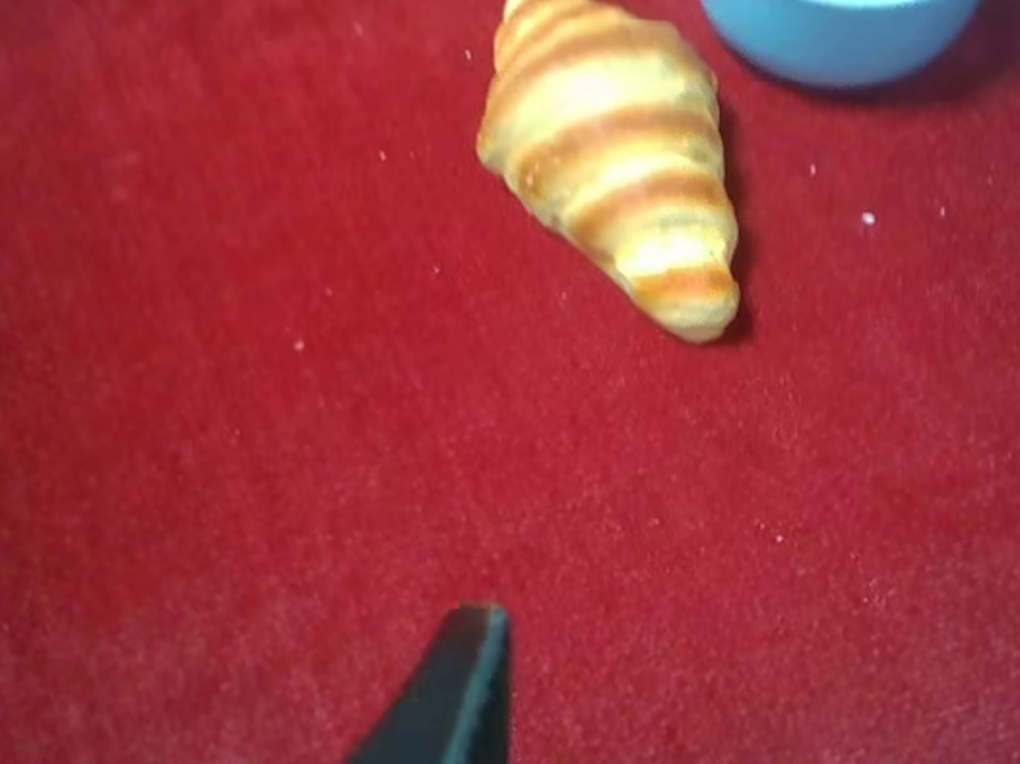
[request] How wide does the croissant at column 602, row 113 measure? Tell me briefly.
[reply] About 7.2 centimeters.
